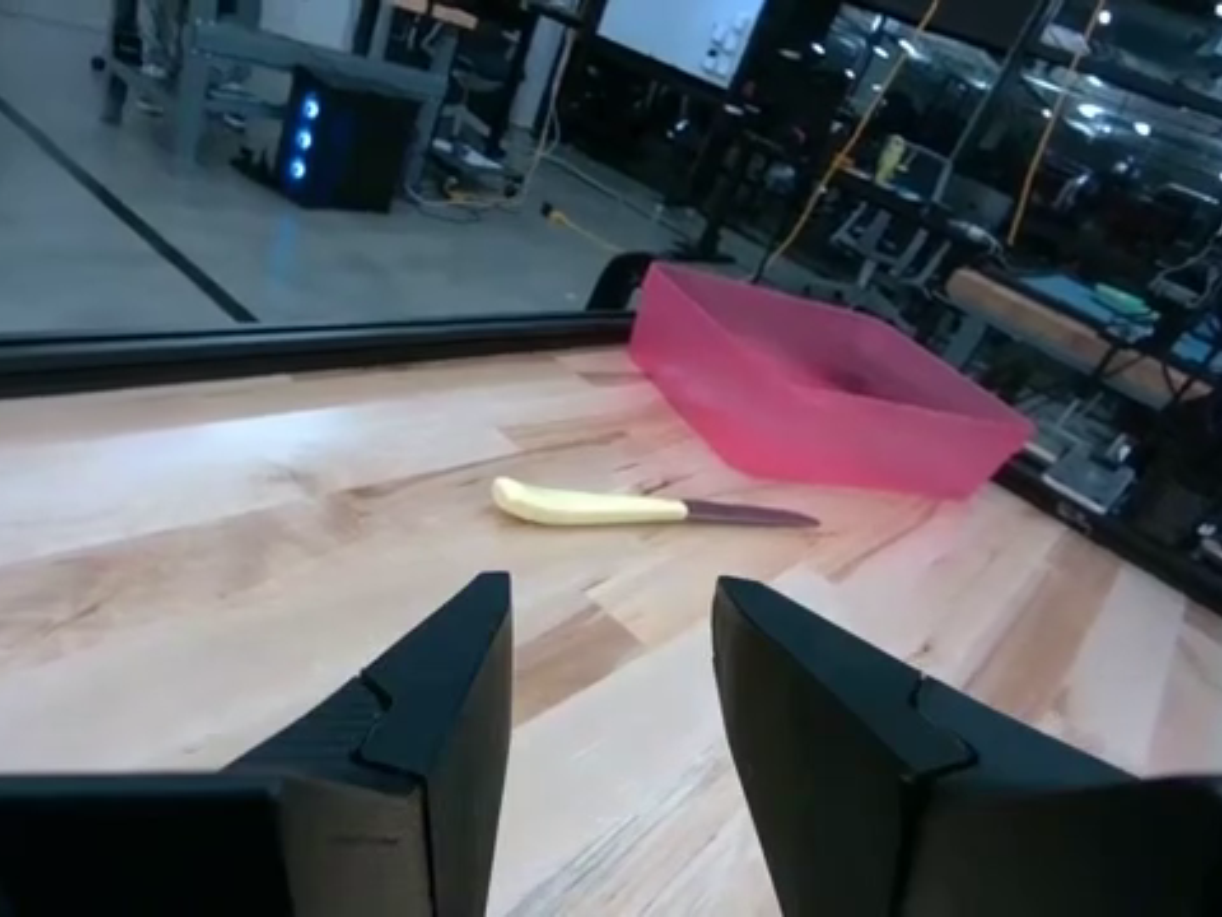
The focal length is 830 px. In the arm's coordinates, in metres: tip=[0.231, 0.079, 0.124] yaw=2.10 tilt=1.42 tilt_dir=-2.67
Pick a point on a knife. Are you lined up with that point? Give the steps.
Knife: pixel (556, 508)
Spot straight below the gripper: below the picture
Offset right in the picture ≈ 0.045 m
Offset up in the picture ≈ 0.237 m
Picture right, in the arm's axes = (cos(yaw), sin(yaw)) = (cos(2.10), sin(2.10)) = (-0.505, 0.863)
Picture up, in the arm's axes = (-sin(yaw), cos(yaw)) = (-0.863, -0.505)
Move = offset right × picture right + offset up × picture up = 0.045 × (-0.505, 0.863) + 0.237 × (-0.863, -0.505) = (-0.227, -0.081) m
New position = tip + move = (0.231, 0.079) + (-0.227, -0.081) = (0.004, -0.002) m
Length of the move = √((-0.227)² + (-0.081)²) = 0.241 m
Lined up (within 0.02 m)? 0.241 ≥ 0.02, so no
